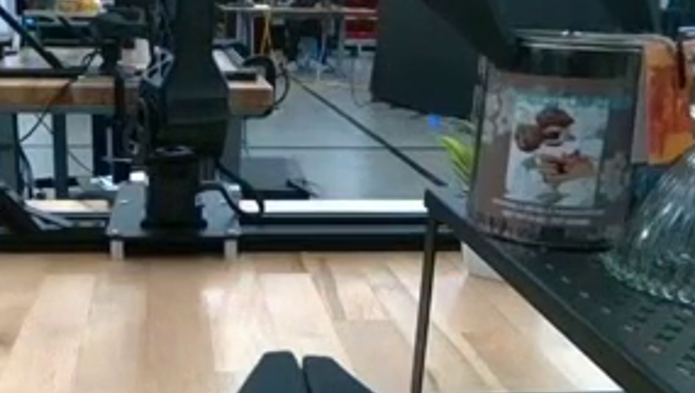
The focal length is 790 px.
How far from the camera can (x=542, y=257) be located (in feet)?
1.200

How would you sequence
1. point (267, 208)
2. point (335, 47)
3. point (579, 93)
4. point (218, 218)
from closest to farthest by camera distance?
point (579, 93) < point (218, 218) < point (267, 208) < point (335, 47)

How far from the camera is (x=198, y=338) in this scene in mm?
566

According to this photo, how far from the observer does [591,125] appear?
369 millimetres

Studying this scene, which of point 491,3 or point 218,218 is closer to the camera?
point 491,3

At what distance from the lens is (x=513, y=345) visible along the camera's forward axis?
1.971ft

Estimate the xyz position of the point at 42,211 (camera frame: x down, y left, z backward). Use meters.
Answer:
(0.013, 0.300, -0.748)

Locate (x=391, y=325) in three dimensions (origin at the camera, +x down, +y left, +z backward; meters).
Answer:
(0.100, -0.032, -0.619)

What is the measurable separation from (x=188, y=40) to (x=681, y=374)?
0.531 meters

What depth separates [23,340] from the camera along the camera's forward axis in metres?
0.537

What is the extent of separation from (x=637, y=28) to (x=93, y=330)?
0.401 m

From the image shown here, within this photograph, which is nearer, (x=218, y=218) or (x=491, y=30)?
(x=491, y=30)

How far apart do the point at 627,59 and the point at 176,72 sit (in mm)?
426

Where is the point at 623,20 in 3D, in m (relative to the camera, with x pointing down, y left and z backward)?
(-0.087, -0.137, -0.432)

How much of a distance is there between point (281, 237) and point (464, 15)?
1.377 ft

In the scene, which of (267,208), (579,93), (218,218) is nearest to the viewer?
(579,93)

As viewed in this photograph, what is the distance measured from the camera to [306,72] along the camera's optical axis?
4.789 metres

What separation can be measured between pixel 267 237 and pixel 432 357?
256mm

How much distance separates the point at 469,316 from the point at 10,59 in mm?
1839

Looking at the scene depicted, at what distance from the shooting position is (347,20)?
4771 millimetres

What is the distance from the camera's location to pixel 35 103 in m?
1.809

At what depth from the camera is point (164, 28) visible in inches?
27.52
